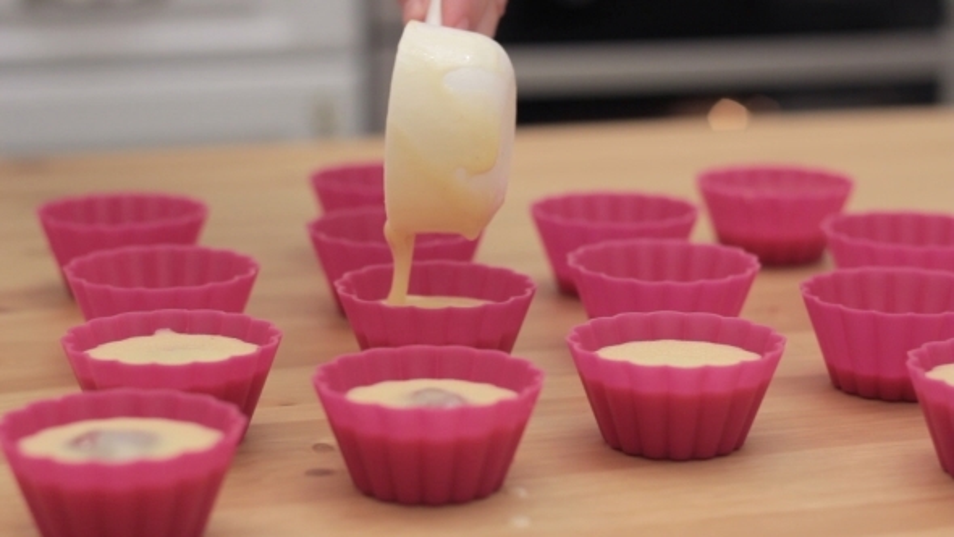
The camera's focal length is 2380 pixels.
(1) Does a 0.041 m opening suffice to grasp the pink silicone cupcake mold @ 427,431 across its width? True or false?
Solution: false
(2) How far is the pink silicone cupcake mold @ 427,431 from where the picture was taken? Reply in plain English.
Solution: About 0.725 m.
